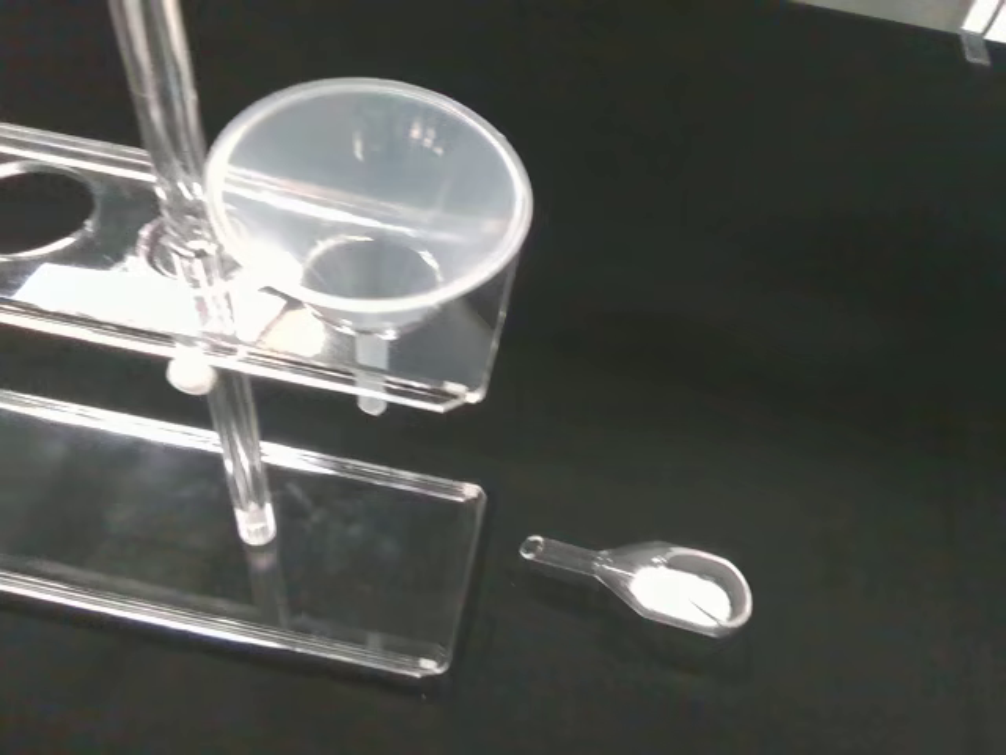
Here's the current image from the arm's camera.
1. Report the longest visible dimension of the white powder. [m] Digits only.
0.047
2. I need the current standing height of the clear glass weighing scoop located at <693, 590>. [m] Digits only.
0.017
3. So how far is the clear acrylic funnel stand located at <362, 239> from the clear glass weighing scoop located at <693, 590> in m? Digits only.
0.241
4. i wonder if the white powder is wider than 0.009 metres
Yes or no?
yes
